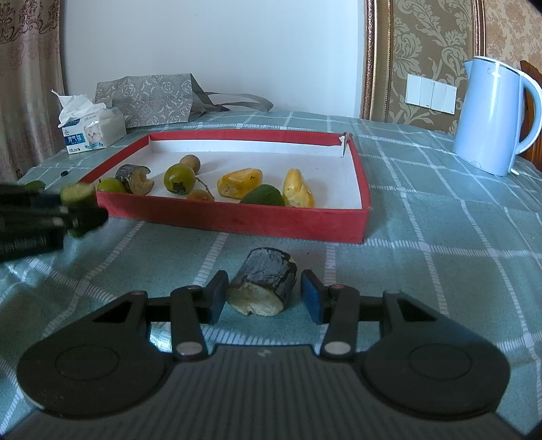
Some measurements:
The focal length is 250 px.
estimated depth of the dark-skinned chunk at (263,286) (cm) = 12.0
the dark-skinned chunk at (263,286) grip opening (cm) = 3.1
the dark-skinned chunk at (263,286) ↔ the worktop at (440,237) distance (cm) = 19.7
